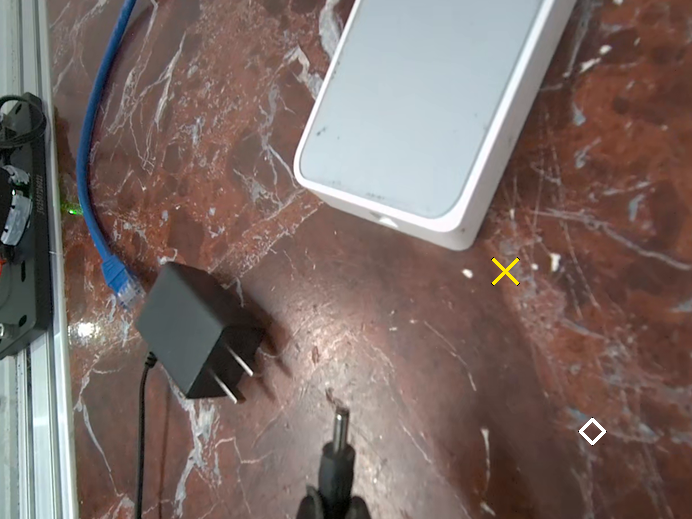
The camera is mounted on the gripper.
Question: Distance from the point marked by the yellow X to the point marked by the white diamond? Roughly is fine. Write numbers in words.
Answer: five centimetres

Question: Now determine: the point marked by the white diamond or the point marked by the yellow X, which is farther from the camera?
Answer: the point marked by the yellow X

